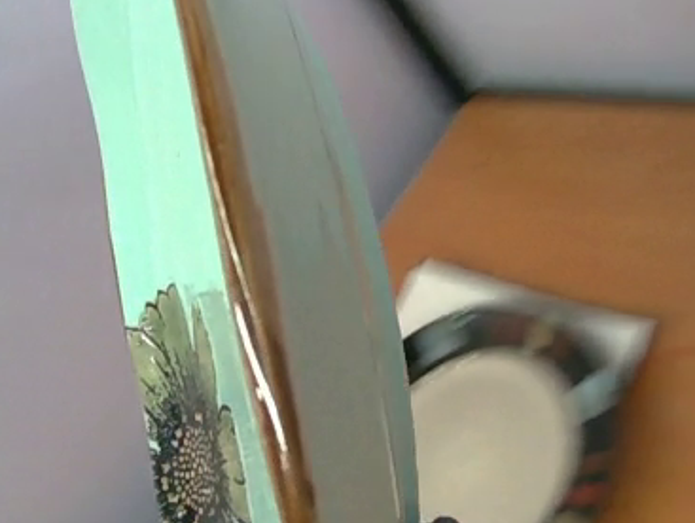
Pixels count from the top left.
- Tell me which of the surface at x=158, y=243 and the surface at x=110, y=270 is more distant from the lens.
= surface at x=110, y=270
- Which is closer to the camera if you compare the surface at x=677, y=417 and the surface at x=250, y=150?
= surface at x=250, y=150
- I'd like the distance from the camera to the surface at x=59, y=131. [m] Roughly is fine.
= 0.59
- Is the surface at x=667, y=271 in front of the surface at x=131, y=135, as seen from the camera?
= no
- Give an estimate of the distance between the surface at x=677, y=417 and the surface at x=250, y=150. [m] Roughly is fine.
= 0.43
